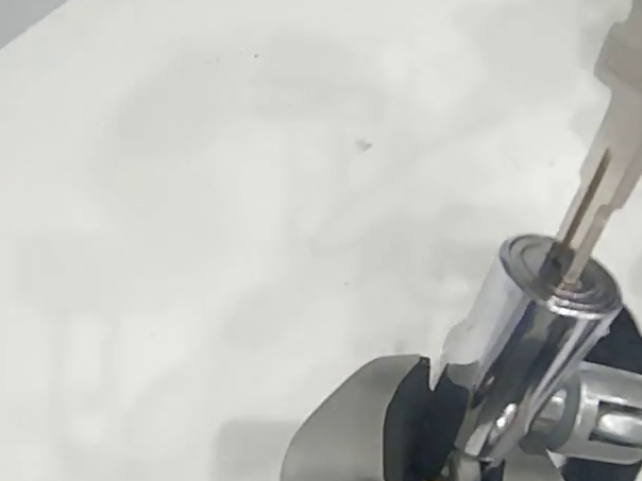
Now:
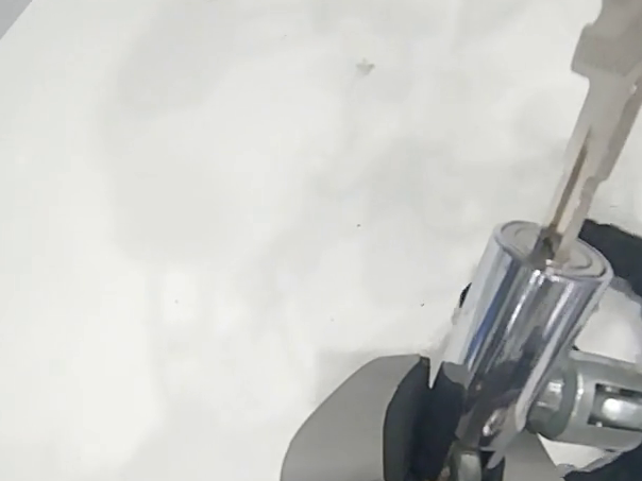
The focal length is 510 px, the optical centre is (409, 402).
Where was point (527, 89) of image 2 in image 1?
[505, 186]
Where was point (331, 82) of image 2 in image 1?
[330, 152]
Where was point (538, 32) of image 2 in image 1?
[516, 140]
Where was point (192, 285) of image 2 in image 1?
[171, 321]
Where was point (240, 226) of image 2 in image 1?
[228, 270]
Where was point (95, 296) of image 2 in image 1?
[60, 321]
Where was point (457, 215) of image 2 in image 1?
[438, 285]
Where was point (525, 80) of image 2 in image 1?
[503, 178]
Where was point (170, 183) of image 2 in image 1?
[159, 219]
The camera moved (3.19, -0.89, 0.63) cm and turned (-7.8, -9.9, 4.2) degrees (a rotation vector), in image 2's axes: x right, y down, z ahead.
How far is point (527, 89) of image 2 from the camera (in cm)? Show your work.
Same point in image 1: (505, 186)
Lens distortion: too large to triangulate
Depth by eye ≈ 24.7 cm
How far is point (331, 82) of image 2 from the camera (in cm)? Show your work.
Same point in image 1: (330, 152)
Lens distortion: too large to triangulate
Depth by eye ≈ 25.7 cm
